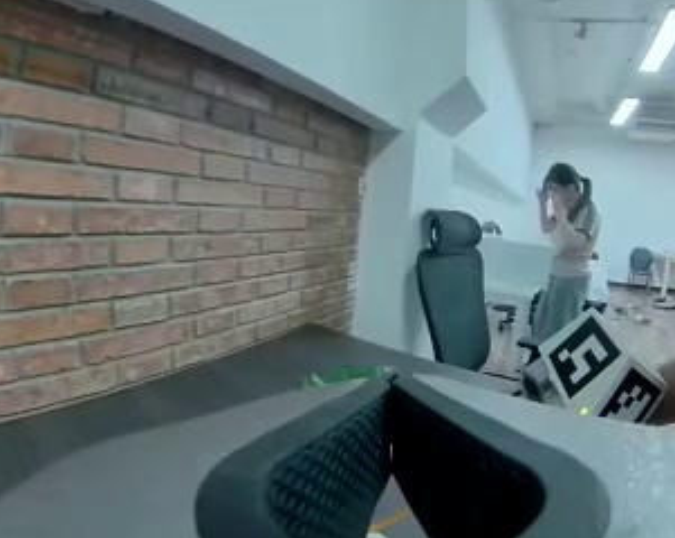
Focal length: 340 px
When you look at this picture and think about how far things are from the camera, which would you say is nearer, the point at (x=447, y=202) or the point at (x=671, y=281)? point at (x=447, y=202)
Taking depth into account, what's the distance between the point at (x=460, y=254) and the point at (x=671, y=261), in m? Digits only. 4.97
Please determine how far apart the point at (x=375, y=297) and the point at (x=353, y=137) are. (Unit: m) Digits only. 0.56
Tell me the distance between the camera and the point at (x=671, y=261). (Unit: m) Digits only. 3.57
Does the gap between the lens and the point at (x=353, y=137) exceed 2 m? nope
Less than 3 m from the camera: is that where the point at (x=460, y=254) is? yep
